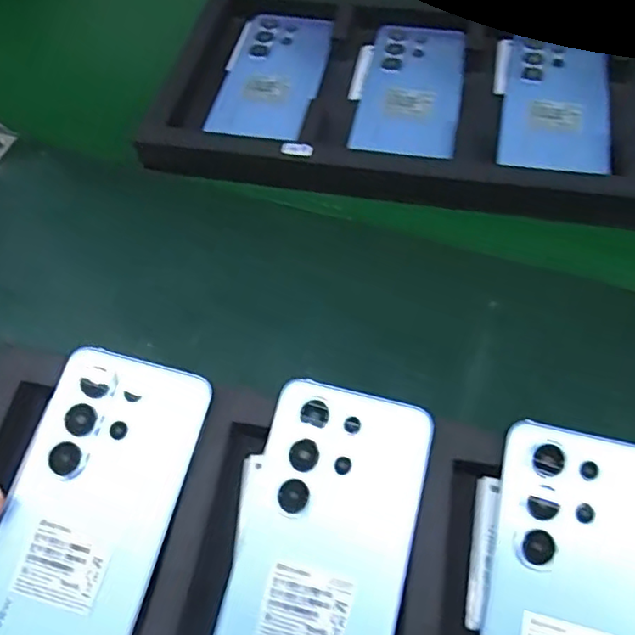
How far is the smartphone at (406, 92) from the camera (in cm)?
48.3
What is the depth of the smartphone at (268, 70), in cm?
49.7
